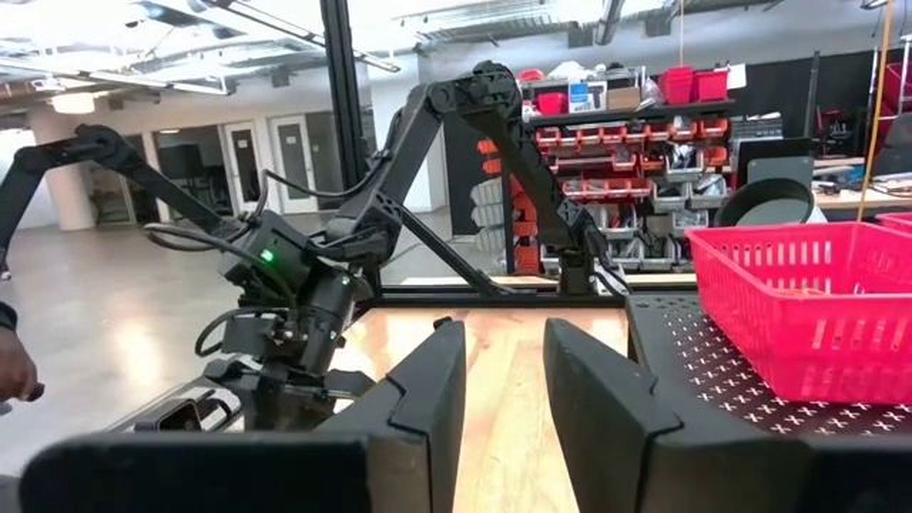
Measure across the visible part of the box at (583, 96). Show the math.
Real span ≈ 17.3 cm
Opposite edges: (569, 96), (606, 96)
Span in pixels = 606 - 569 = 37 px
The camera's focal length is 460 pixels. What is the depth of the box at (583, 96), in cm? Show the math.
Distance from the camera = focal length * real span / span in pixels = 460 * 17.3 / 37 = 215.1 cm
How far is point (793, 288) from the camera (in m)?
0.31
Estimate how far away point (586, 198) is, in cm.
228.0
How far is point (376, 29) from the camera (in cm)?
483.5
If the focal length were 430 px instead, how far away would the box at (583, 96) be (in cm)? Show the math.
Distance from the camera = focal length * real span / span in pixels = 430 * 17.3 / 37 = 201.1 cm
